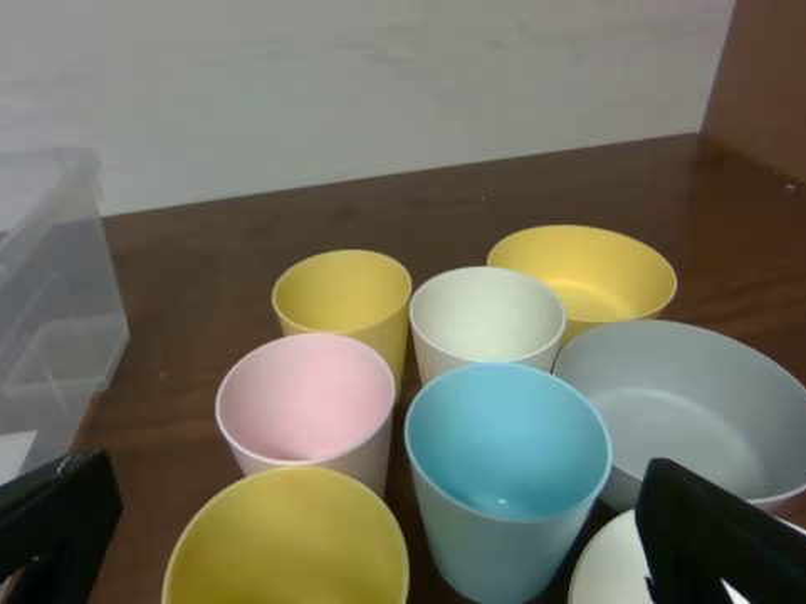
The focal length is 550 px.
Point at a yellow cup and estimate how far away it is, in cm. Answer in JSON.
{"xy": [294, 539], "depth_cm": 21.1}
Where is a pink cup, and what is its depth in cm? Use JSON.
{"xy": [309, 391], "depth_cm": 27.6}
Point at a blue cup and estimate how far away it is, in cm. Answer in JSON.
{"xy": [506, 437], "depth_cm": 25.2}
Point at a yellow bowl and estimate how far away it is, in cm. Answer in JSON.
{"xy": [343, 292], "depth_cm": 33.3}
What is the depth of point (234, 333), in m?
0.407
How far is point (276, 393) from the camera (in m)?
0.268
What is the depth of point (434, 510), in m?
0.201
